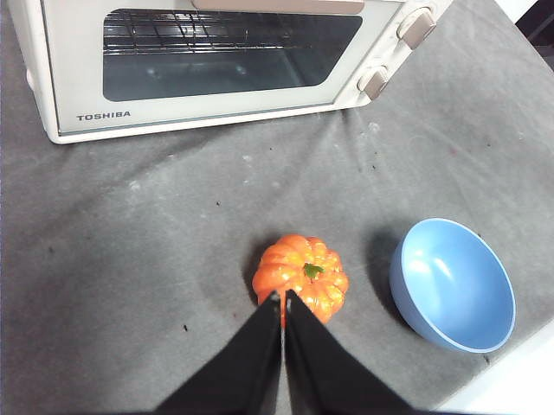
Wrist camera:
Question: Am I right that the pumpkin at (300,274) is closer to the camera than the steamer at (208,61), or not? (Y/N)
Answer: Y.

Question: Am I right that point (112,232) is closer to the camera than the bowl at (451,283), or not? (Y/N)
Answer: Y.

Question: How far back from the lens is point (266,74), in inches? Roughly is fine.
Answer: About 18 in.

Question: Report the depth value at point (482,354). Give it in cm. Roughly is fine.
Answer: About 43 cm.

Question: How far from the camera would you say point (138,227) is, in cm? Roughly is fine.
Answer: About 35 cm.

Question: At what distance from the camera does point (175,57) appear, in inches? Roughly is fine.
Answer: About 17 in.

